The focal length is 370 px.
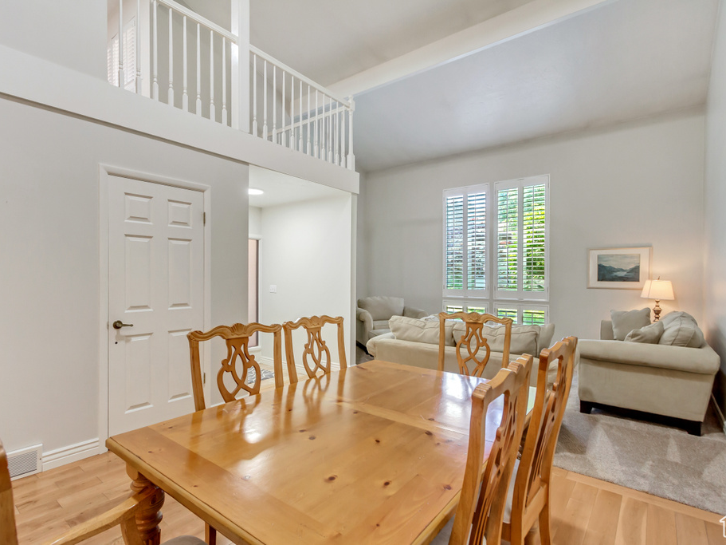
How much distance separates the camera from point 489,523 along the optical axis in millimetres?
1031

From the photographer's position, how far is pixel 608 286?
17.5ft

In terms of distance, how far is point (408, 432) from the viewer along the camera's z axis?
1.31 metres

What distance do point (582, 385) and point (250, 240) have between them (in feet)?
14.9

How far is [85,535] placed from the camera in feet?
2.83

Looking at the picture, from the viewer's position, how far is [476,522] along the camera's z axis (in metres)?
0.96

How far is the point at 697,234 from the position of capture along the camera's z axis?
4841 millimetres

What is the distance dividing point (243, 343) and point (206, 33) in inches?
199

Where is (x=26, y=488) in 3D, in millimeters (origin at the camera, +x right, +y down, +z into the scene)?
(-1928, 1236, 2048)

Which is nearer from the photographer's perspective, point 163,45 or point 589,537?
point 589,537

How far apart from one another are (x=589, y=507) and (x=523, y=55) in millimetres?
4599

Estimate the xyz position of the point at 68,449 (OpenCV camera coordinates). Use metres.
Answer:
(-1.91, 1.15, 2.33)

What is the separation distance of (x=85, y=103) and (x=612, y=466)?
13.7 ft

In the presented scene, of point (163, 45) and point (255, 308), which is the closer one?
point (163, 45)

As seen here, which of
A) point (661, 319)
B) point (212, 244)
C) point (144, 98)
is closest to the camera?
point (144, 98)

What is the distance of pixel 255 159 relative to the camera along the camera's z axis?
347cm

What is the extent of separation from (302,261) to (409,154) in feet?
10.0

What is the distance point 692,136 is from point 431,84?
3.33 m

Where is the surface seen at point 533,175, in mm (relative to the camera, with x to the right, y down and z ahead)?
(2625, -1494, 5905)

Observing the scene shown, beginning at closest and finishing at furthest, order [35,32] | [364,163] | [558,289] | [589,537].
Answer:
[589,537] → [35,32] → [558,289] → [364,163]

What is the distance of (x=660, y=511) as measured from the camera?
2046mm

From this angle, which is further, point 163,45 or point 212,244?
point 163,45

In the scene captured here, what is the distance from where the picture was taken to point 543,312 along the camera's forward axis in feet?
19.0
